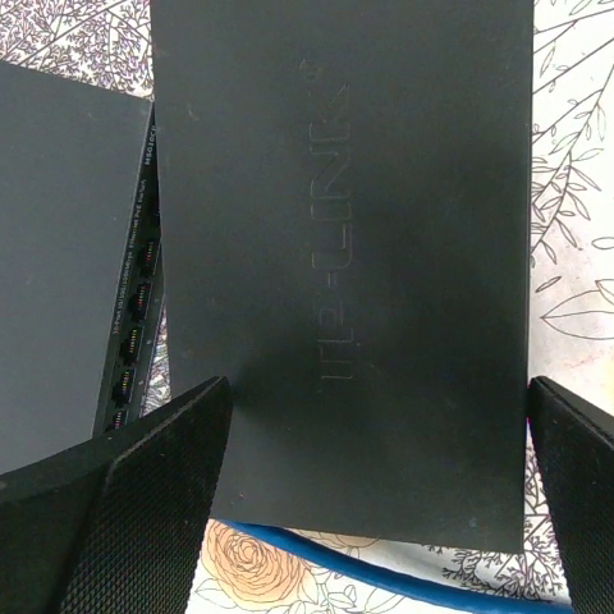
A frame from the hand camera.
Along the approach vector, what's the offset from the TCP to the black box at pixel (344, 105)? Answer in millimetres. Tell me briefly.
It's 44 mm.
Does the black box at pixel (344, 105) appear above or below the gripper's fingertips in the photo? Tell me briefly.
In the photo, the black box at pixel (344, 105) is above the gripper's fingertips.
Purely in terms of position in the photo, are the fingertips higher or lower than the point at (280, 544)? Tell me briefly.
The fingertips are higher in the photo.
